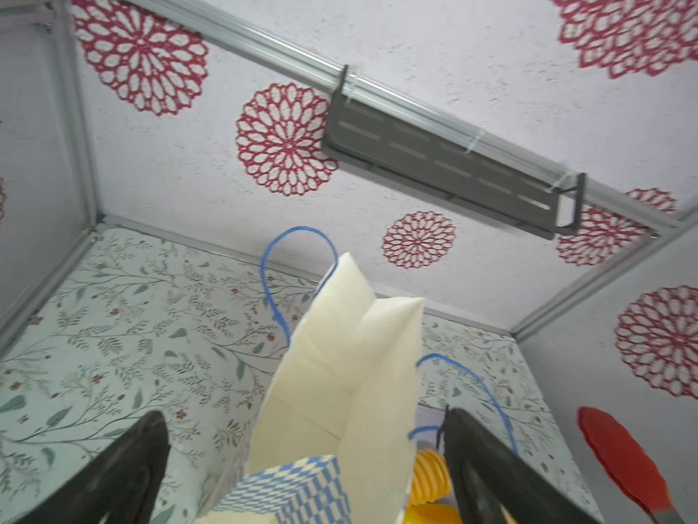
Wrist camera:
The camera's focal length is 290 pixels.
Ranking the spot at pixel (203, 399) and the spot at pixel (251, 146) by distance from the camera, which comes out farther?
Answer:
The spot at pixel (251, 146).
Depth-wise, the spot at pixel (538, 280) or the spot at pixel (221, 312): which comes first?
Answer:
The spot at pixel (221, 312).
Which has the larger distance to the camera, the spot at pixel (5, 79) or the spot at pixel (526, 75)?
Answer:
The spot at pixel (526, 75).
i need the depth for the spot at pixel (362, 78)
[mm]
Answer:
472 mm.
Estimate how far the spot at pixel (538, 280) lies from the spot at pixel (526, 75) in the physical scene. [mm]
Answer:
518 mm.
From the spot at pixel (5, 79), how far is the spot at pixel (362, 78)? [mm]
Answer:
510 mm.
